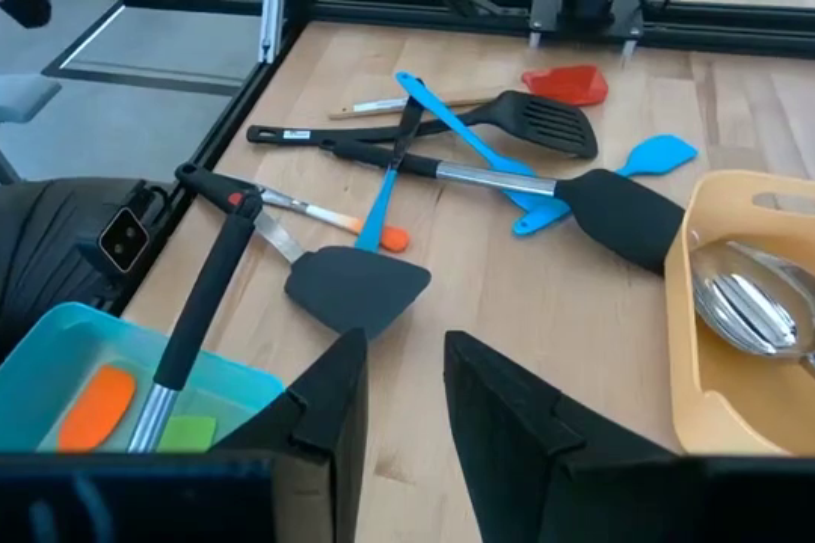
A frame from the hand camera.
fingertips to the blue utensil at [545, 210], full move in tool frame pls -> Right by 145 millimeters, down by 46 millimeters, forward by 318 millimeters.
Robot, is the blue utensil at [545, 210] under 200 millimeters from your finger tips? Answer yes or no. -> No.
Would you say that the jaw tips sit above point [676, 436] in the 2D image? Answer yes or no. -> Yes.
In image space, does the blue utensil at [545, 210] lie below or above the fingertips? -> Above.
